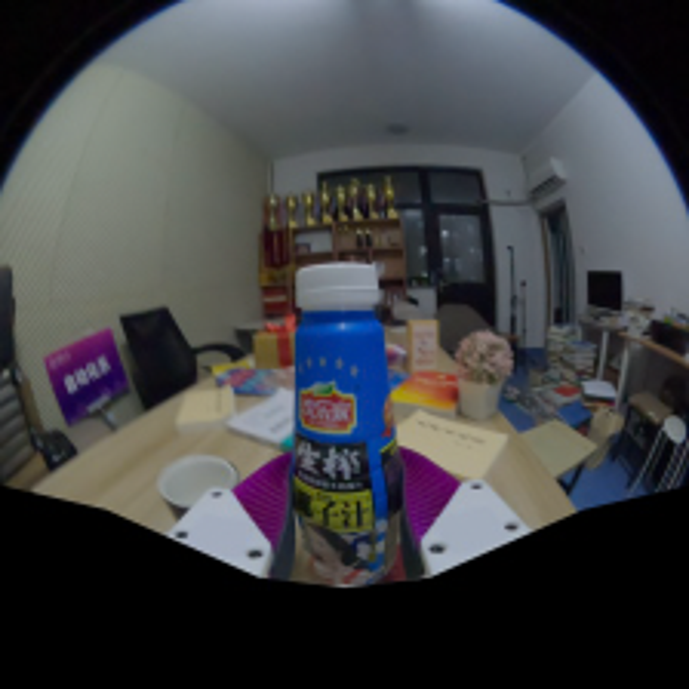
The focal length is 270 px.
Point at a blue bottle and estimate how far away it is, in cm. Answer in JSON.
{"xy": [346, 456], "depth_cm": 9.4}
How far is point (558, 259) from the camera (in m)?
2.604
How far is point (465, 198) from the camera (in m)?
2.945
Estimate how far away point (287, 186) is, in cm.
315.9
